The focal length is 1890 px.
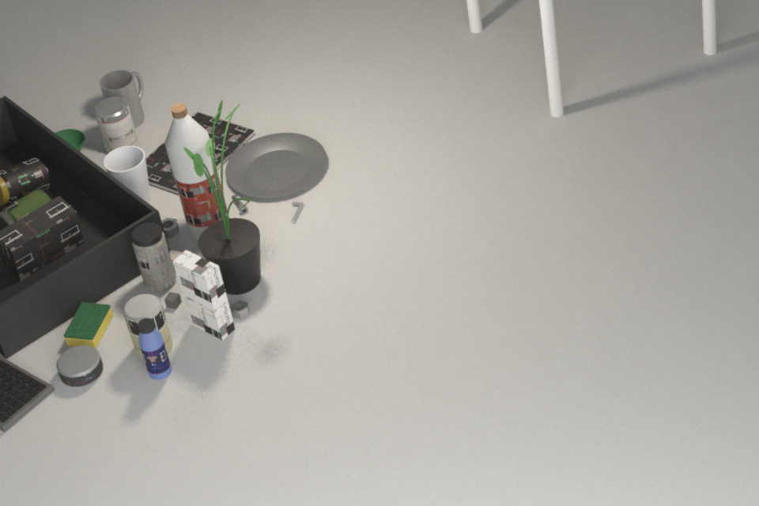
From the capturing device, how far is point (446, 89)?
4.140 m

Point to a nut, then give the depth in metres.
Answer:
[243,309], 3.667 metres

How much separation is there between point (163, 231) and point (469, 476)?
89.7cm

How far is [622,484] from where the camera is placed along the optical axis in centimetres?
322.1

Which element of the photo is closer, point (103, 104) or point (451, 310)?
point (451, 310)

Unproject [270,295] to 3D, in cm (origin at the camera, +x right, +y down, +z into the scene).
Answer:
(-21.4, 8.3, 371.2)

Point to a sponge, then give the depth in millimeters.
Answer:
(88,325), 3675 millimeters

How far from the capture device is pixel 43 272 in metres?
3.859

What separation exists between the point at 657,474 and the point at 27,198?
4.828 ft

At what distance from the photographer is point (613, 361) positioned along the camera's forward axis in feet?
11.298

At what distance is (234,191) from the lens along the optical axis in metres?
3.975

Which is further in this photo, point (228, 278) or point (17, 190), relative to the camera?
point (17, 190)

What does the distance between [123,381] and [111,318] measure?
0.602 feet

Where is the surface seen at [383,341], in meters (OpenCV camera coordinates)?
(0.007, 0.167, 3.570)

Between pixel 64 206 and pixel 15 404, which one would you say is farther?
pixel 64 206

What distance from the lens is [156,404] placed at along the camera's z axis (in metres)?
3.527

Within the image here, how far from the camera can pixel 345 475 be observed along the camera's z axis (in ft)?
10.912

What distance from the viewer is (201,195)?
3784 millimetres

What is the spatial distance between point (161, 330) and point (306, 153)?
62.3 centimetres
